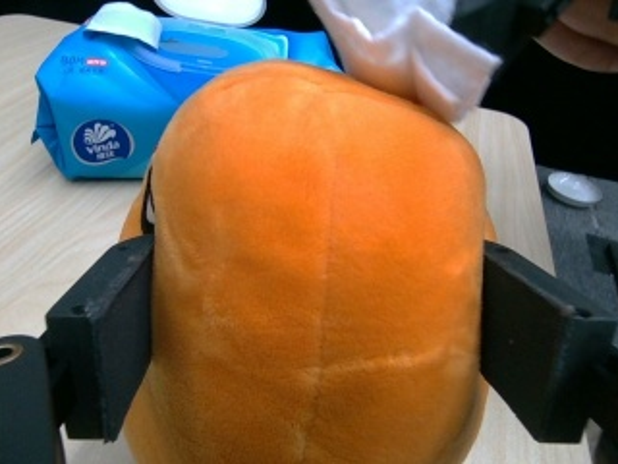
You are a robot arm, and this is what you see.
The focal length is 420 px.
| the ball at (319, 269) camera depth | 3 inches. |
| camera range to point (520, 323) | 3 inches. |
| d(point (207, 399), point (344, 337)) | 1 inch. |
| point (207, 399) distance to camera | 3 inches. |
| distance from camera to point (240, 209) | 3 inches. |
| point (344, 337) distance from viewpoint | 3 inches. |
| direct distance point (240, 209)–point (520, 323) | 2 inches. |
